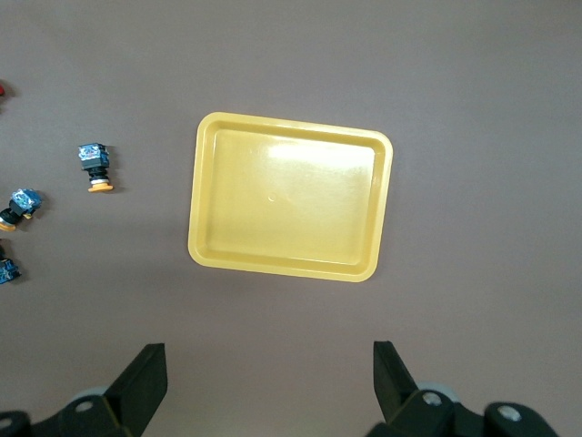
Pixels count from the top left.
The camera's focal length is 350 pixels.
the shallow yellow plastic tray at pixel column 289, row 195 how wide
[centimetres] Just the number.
33.1
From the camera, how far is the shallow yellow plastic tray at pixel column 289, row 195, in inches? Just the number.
24.8
